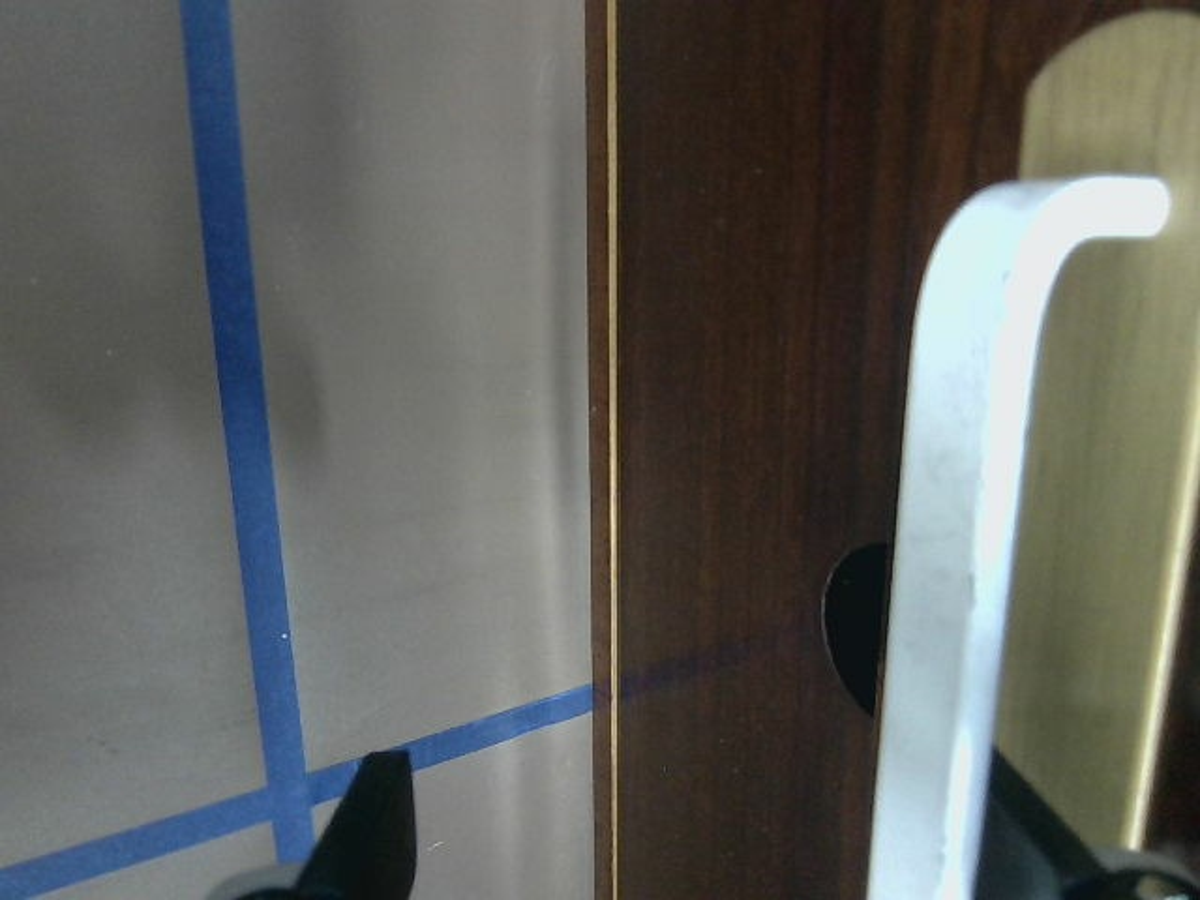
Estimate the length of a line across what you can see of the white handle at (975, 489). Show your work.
Actual size ~ 9.7 cm
Edges: (870, 860), (1064, 180)
Size in the image = sqrt((1064 - 870)**2 + (860 - 180)**2) = 707 px
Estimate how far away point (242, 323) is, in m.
0.20
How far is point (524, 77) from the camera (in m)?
0.23
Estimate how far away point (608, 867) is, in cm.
28.7
